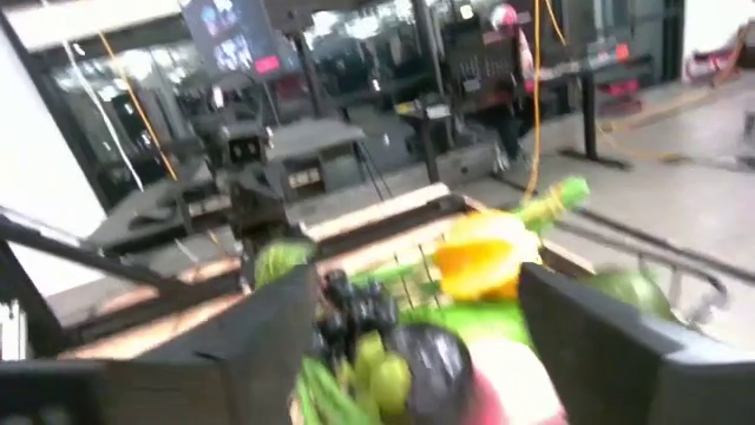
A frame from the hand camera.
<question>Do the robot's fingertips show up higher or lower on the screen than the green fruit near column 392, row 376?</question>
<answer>higher</answer>
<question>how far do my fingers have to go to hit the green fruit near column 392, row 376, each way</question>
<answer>left: 0.007m, down: 0.085m, forward: 0.050m</answer>
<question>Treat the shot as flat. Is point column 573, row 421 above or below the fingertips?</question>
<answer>below</answer>
